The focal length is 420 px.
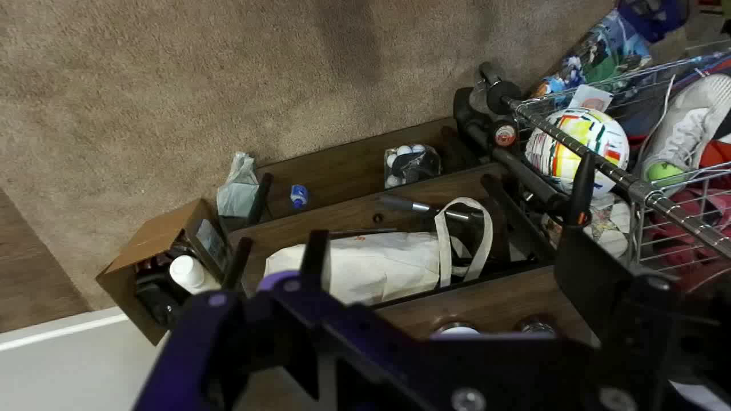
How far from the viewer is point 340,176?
121.4 centimetres

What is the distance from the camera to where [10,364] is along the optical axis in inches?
54.59

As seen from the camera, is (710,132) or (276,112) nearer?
(710,132)

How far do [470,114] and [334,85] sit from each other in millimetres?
375

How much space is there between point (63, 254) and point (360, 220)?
3.279 feet

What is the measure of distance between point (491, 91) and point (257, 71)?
0.598 meters

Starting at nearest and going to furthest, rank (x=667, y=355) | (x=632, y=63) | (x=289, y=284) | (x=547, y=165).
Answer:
(x=667, y=355) < (x=289, y=284) < (x=547, y=165) < (x=632, y=63)

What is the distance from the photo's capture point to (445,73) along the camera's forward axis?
1.120 metres

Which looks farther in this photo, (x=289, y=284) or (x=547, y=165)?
(x=547, y=165)

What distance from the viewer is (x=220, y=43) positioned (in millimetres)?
1014

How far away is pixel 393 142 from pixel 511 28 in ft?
1.376

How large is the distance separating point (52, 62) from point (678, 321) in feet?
4.184

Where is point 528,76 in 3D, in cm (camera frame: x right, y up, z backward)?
(43.9, 35.6, -114.6)

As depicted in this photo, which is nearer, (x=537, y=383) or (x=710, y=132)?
(x=537, y=383)

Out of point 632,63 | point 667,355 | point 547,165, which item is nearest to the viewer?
point 667,355

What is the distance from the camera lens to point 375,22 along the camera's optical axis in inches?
40.49

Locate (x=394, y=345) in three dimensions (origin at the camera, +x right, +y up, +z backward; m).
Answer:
(0.005, -0.028, -0.085)

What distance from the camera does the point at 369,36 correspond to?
1045 millimetres

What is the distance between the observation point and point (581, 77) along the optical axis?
1083 millimetres

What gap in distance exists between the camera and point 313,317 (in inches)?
3.90

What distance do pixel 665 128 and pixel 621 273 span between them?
100.0 cm

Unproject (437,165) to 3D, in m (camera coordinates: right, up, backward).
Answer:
(0.189, 0.110, -1.141)

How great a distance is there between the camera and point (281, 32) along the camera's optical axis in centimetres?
101.7
